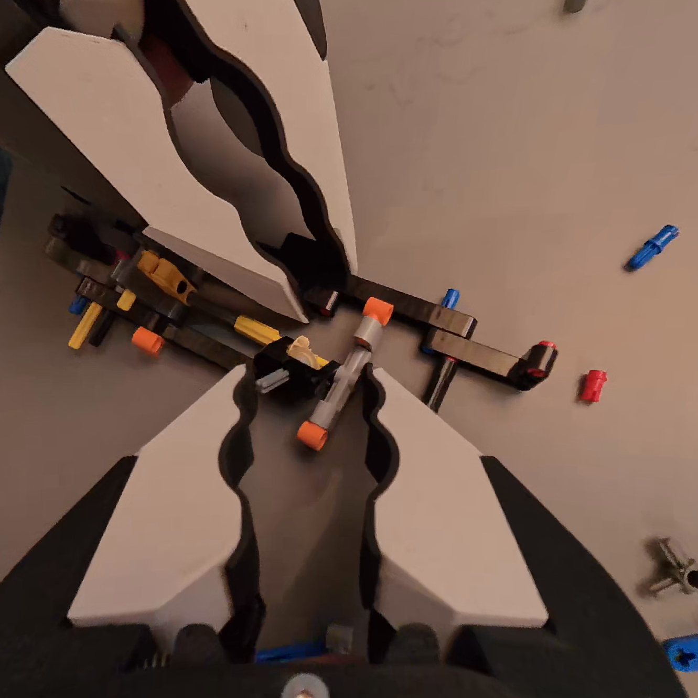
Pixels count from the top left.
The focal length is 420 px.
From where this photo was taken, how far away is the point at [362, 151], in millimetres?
187 mm
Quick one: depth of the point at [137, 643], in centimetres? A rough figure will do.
5 cm
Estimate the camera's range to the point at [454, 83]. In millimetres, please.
192 mm
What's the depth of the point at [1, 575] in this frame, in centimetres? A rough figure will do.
15 cm
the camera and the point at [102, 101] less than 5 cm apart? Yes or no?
no
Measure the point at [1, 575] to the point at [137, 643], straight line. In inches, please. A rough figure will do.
6 in
